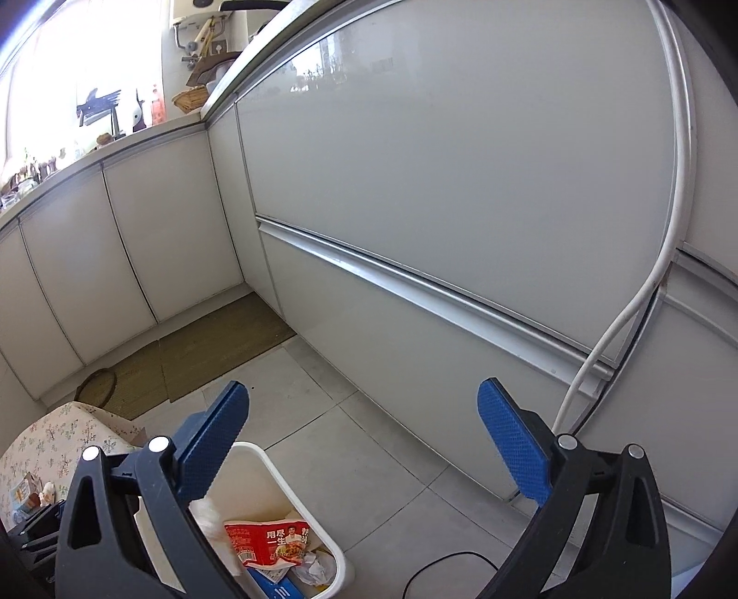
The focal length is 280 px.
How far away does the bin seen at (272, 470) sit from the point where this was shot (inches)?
10.8
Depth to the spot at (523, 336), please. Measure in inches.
8.7
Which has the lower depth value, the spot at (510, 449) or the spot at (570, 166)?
spot at (510, 449)
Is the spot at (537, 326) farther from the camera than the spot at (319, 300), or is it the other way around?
spot at (319, 300)
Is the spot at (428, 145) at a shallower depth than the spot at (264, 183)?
yes
